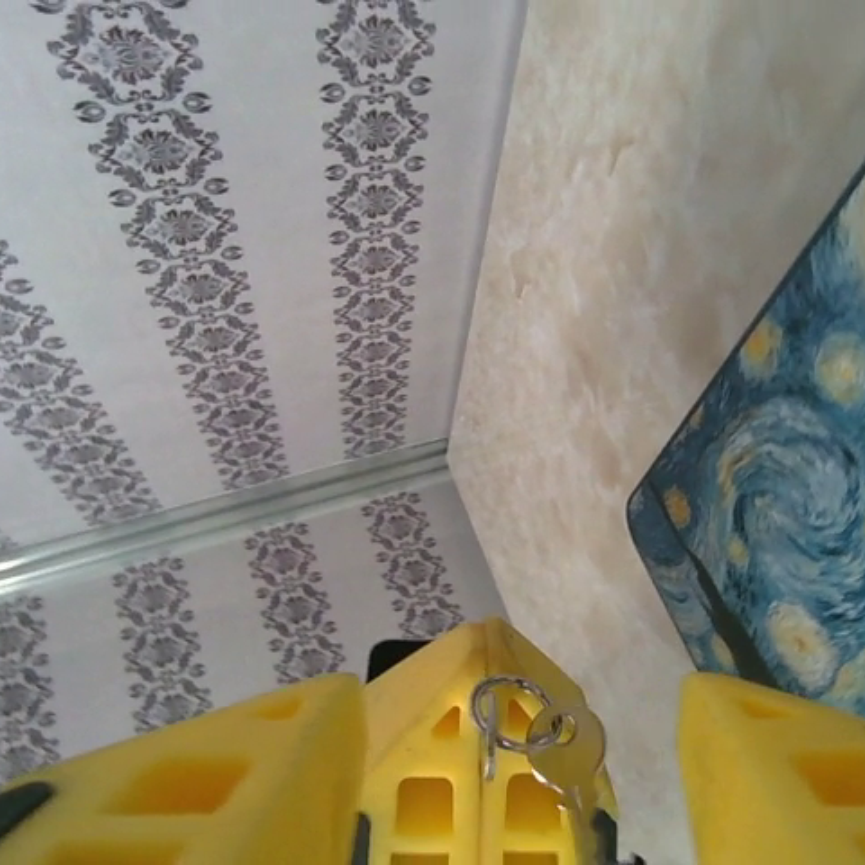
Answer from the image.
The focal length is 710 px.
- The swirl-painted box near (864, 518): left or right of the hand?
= right
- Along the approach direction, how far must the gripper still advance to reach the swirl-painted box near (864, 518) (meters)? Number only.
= 0.060
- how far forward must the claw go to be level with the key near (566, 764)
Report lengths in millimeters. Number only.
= 20
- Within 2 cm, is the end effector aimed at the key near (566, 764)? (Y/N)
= N
